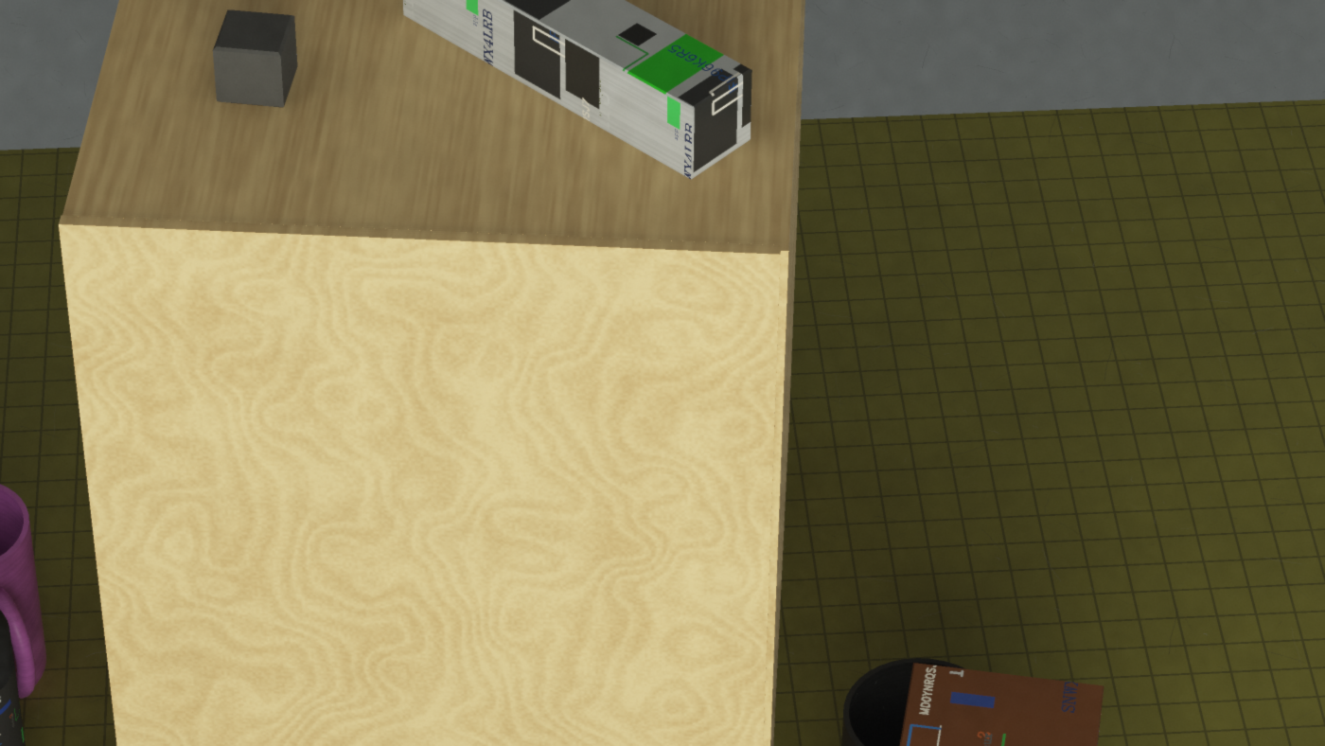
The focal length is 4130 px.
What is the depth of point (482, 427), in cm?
187.3
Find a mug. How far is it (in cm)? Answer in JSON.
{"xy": [21, 592], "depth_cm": 226.4}
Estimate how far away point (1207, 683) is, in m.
2.32
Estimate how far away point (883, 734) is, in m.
2.24
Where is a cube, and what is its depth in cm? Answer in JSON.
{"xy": [255, 58], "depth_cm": 185.6}
